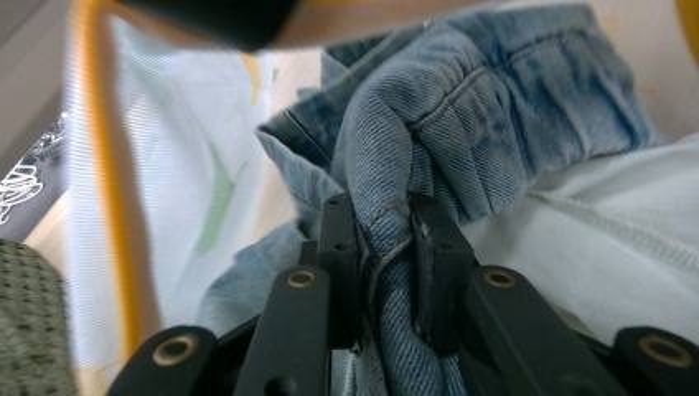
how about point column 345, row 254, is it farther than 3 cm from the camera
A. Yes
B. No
A
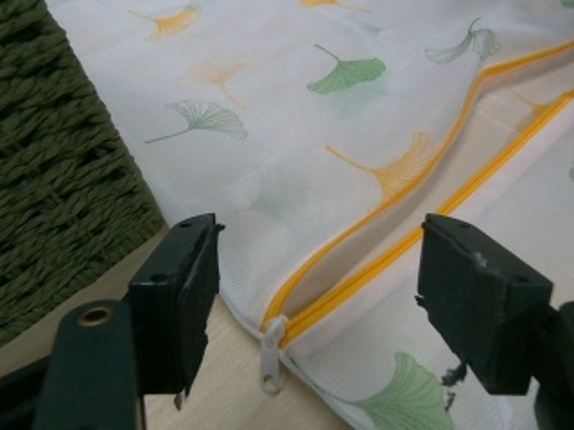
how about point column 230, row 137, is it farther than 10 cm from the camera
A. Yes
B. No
A
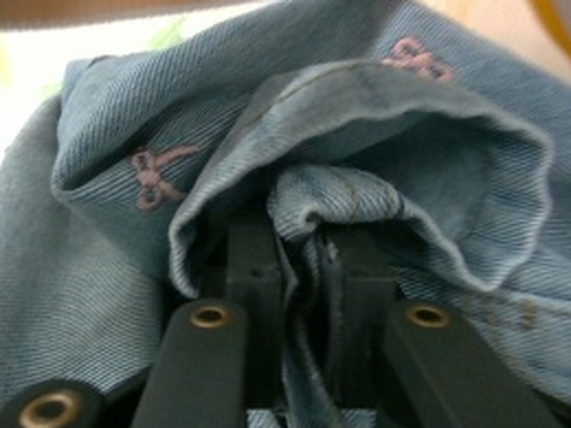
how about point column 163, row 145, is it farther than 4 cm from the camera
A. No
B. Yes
B
